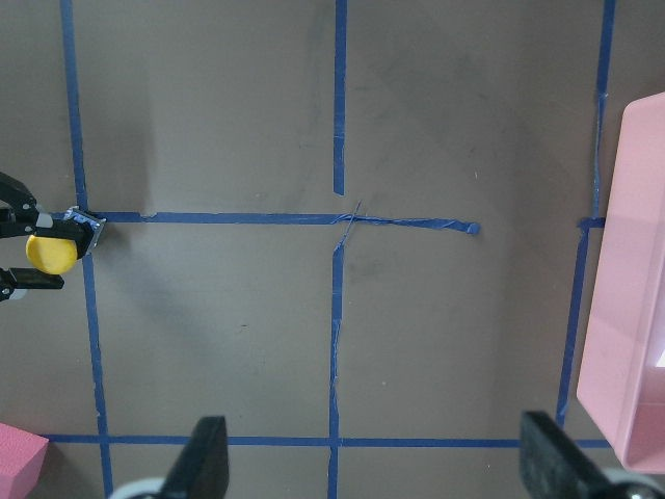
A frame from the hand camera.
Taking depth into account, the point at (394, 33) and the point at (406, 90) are 0.050 m apart.
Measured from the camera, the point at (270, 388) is 0.495 m away.
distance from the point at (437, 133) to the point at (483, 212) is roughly 0.086 m
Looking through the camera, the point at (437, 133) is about 0.442 m away.
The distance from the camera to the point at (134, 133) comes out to 0.442 m.
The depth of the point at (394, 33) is 0.424 m.
